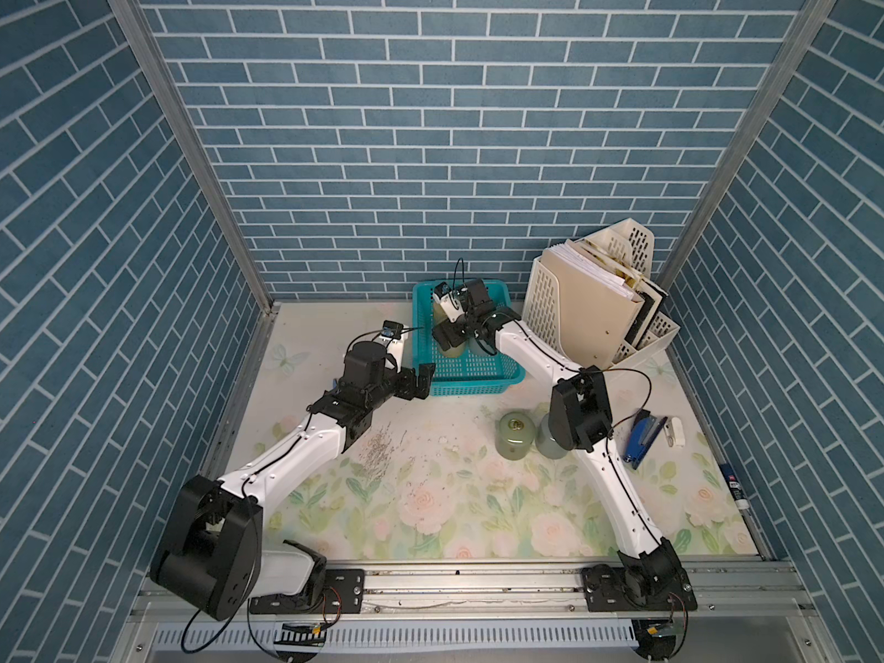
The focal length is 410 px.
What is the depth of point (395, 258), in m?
1.157
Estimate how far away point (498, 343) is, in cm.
79.8
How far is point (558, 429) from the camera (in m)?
0.680
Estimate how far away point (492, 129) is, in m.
0.885
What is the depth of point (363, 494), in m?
0.872
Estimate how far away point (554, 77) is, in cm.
80.7
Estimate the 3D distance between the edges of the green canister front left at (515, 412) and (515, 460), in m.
0.113
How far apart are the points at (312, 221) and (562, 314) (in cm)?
67.8
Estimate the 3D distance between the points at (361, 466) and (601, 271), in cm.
67.9
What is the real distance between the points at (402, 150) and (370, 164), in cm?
8.5
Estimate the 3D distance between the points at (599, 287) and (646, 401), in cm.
28.3
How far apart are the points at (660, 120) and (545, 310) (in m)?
0.473
